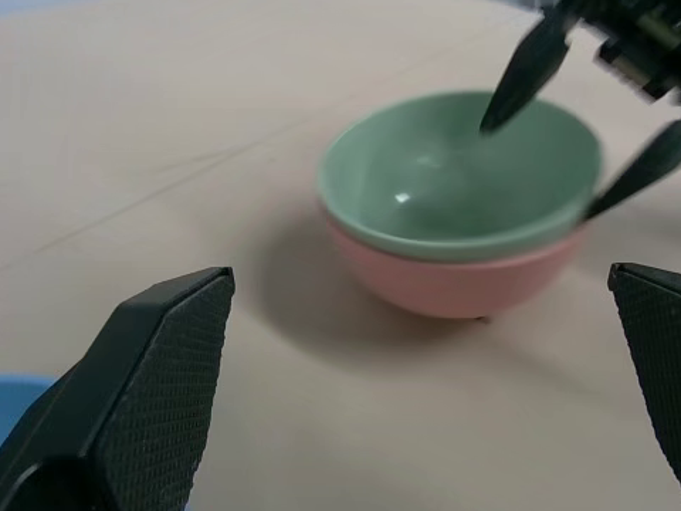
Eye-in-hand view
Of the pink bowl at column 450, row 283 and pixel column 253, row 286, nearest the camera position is the pink bowl at column 450, row 283.
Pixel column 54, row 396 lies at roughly 6.4 centimeters from the camera.
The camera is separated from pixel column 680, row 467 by 7.8 centimeters.
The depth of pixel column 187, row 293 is 8.5 centimeters.
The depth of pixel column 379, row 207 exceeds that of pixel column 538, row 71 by 7.1 centimeters.
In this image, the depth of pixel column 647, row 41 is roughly 20.8 centimeters.
